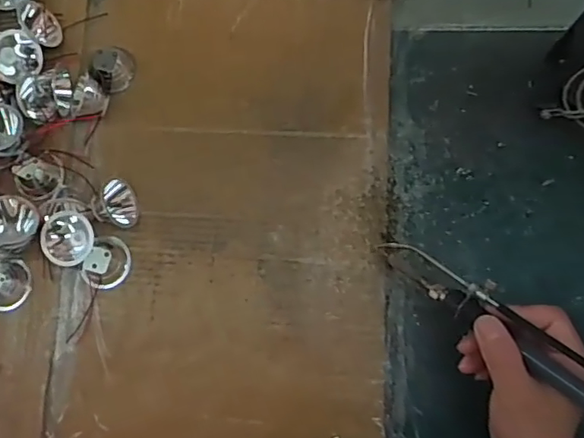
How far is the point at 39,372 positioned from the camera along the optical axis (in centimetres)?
42.5

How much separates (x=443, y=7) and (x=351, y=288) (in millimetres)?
254

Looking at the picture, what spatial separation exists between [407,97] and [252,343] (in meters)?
0.24

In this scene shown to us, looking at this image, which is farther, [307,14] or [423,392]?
[307,14]

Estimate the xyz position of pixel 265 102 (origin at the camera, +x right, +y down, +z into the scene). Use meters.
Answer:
(-0.024, -0.099, 0.490)

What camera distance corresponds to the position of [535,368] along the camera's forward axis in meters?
0.37

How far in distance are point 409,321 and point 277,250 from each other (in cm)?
11.3

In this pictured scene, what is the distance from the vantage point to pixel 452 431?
1.377 ft

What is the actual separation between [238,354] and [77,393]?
130 mm

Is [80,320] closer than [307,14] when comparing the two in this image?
Yes

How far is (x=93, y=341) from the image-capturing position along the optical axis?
0.44 meters

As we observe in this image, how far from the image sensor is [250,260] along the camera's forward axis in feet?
1.49

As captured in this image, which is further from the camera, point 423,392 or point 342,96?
point 342,96

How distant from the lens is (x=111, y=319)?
44.2 centimetres

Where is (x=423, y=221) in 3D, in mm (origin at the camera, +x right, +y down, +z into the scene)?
(100, 2, 464)

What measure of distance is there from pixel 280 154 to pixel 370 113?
81 mm

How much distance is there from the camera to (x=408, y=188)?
1.549 ft

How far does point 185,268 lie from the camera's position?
0.45 metres

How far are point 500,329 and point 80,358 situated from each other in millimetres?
303

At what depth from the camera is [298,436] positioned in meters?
0.42

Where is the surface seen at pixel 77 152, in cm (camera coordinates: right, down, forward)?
(-18.6, -5.7, 47.4)
